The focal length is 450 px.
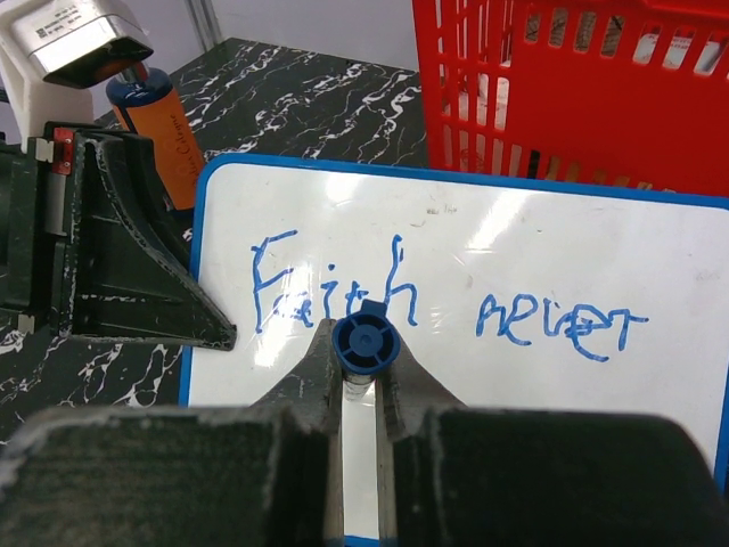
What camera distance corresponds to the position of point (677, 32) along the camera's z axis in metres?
0.23

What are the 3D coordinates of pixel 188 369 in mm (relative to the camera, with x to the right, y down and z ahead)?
(-103, 52, 253)

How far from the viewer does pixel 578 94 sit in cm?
28.2

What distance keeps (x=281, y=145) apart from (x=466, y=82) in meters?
0.29

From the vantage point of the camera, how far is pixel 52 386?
354mm

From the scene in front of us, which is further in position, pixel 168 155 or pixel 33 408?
pixel 168 155

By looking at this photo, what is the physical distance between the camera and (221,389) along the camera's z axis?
0.826 feet

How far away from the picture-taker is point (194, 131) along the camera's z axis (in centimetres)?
58.6

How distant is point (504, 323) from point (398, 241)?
7.2cm

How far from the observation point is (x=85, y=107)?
0.22 meters

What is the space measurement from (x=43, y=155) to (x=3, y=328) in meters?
0.29

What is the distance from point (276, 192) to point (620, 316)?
0.20 m

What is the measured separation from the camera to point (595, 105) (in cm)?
28.2

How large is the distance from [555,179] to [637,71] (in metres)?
0.10

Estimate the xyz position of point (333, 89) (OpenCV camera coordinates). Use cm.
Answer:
(-5.1, -27.0, 63.7)

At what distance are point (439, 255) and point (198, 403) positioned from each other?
0.16 metres

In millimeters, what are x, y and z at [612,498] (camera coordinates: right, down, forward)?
(20, 18, 36)

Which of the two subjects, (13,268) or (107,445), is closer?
(107,445)

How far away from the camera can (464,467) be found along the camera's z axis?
0.122 ft

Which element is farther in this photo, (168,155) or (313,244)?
(168,155)

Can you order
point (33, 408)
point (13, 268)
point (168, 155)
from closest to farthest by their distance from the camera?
point (13, 268) → point (33, 408) → point (168, 155)

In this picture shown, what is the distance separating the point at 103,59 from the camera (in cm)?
19.9

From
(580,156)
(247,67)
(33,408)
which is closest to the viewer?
(580,156)
